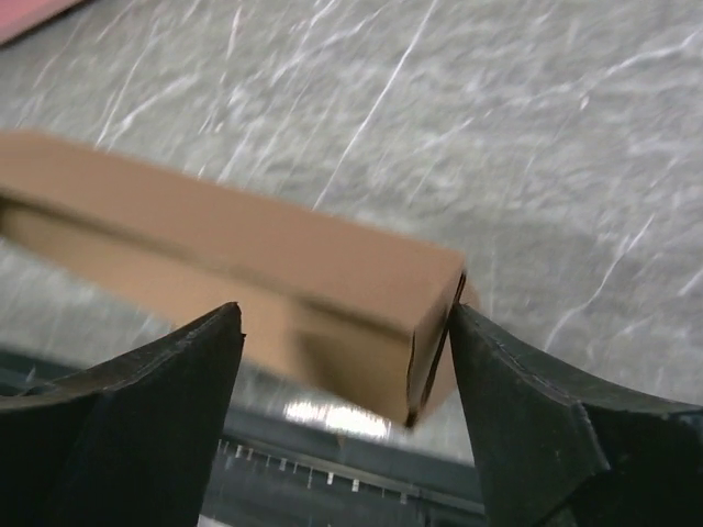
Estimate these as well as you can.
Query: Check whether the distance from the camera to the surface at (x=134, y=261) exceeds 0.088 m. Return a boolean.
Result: true
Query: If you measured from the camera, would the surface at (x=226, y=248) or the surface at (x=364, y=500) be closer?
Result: the surface at (x=226, y=248)
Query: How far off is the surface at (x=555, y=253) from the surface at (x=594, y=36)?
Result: roughly 0.178 m
